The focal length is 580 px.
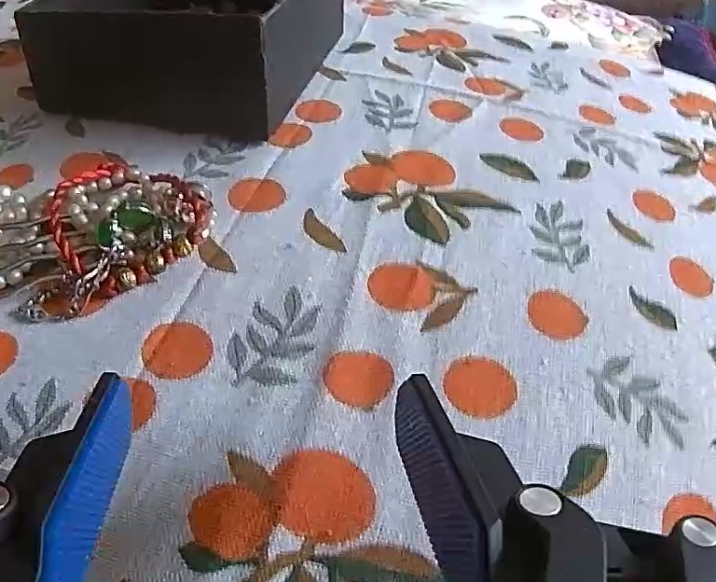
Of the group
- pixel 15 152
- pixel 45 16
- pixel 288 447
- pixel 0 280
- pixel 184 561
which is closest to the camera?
pixel 184 561

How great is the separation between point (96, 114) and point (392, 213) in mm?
146

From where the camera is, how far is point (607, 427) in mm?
151

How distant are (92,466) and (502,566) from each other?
0.064 m

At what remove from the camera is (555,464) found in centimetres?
14.3

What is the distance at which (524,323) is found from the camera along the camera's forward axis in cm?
17.5

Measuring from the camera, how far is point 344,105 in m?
0.257

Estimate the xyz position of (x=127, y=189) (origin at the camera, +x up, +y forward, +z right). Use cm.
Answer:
(3.6, 19.4, -8.3)

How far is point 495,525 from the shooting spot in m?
0.077

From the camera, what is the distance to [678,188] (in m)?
0.232

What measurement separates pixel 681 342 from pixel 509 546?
0.131m

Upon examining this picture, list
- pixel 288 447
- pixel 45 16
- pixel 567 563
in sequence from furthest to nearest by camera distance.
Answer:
1. pixel 45 16
2. pixel 288 447
3. pixel 567 563

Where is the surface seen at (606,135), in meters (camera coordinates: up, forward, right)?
(0.073, 0.257, 0.125)

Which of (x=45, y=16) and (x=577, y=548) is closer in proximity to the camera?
(x=577, y=548)

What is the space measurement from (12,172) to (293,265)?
0.137 m

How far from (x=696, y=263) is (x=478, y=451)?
160 millimetres

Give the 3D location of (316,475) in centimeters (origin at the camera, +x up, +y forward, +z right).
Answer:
(-4.6, 13.7, -0.9)

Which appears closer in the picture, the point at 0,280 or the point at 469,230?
the point at 0,280

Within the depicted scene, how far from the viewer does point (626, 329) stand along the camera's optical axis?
0.175 m

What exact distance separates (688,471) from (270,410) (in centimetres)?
12.2

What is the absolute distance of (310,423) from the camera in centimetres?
14.7

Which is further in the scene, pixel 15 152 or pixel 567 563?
pixel 15 152

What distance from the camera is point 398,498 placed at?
5.30 inches
